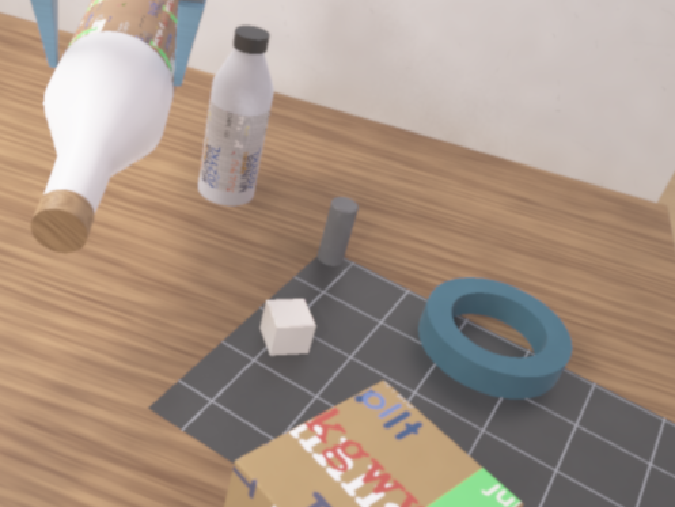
measured depth of the spot at (110, 93) (m): 0.46
depth to the bottle @ (105, 108) (m): 0.45
the cylinder @ (337, 231) depth (from camera) (m): 0.68
the spot at (60, 249) depth (from camera) (m): 0.41
sensor-to-spot at (391, 156) distance (m): 0.89
